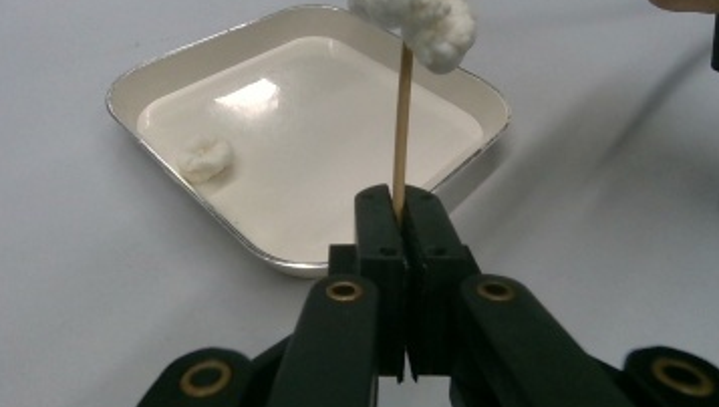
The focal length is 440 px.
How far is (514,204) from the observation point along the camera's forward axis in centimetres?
19.8

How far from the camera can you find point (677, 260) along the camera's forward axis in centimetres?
18.5

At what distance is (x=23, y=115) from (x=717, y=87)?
397 millimetres

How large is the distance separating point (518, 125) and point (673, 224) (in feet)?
0.276

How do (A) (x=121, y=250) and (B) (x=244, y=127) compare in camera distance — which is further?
(B) (x=244, y=127)

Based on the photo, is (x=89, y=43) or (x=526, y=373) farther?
(x=89, y=43)

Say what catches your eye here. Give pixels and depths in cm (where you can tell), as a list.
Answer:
- white tray [323,144]: 20.8 cm
- thin wooden stick [403,125]

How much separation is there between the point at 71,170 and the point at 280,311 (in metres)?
0.116

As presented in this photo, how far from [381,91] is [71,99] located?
6.35 inches

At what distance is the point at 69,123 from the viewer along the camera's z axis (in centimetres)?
20.5

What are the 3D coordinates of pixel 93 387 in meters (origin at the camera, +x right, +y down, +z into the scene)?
(-0.081, 0.056, 0.131)

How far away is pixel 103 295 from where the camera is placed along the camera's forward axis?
0.493ft

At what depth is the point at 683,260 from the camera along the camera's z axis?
0.185 meters

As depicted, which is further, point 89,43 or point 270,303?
point 89,43

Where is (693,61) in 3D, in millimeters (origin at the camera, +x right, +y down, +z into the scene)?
(226, -96, 299)

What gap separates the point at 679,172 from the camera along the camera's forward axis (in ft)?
0.729

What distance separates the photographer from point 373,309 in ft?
0.219

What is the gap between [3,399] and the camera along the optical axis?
12.6 cm
